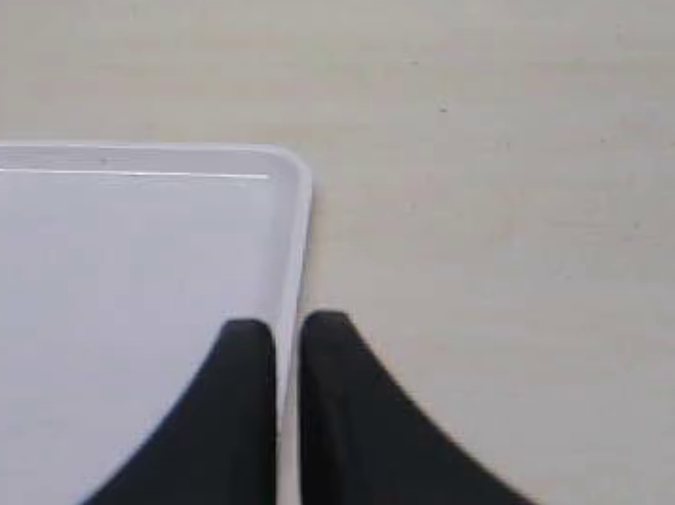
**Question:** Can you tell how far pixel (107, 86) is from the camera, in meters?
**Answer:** about 0.554 m

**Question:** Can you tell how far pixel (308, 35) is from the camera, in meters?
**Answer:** about 0.608 m

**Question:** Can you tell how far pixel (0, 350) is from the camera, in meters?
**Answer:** about 0.388 m

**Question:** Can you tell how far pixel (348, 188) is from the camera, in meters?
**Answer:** about 0.470 m

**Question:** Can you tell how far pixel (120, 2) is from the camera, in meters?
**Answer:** about 0.651 m

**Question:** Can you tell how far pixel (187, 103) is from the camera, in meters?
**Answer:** about 0.539 m

